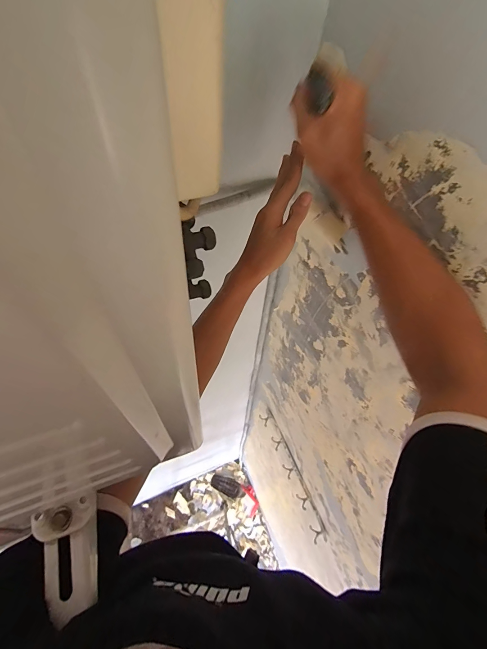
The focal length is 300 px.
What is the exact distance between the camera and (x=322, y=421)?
0.720m

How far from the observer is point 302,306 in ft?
2.131

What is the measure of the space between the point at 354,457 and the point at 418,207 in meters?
0.509

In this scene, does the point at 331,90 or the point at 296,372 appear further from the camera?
the point at 296,372

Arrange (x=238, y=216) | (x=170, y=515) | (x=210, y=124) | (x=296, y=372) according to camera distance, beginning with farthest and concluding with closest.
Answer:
(x=170, y=515)
(x=296, y=372)
(x=238, y=216)
(x=210, y=124)

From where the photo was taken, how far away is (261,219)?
15.01 inches

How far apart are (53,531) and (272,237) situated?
36.0 centimetres

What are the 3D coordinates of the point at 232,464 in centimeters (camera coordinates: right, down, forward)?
(-8.1, 107.6, 233.1)

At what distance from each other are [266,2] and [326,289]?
1.265ft

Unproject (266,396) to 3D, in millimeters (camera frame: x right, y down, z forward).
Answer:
(86, 272, 1145)

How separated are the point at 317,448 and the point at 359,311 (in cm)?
48.5

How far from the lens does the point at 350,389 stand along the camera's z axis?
22.29 inches

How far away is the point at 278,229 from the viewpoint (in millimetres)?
369

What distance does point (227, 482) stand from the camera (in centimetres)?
227.2

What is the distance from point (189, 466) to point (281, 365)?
5.111 ft

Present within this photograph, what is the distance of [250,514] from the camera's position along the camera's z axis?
2.193 meters

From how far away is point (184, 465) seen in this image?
2.022 m

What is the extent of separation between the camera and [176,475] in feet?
6.890

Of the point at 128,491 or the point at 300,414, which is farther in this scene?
the point at 300,414

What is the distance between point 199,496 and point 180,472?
0.335 m

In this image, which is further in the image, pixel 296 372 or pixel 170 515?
pixel 170 515

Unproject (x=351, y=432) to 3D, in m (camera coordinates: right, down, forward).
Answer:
(0.216, 0.215, 0.603)

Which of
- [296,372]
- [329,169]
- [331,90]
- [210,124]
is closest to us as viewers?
[210,124]
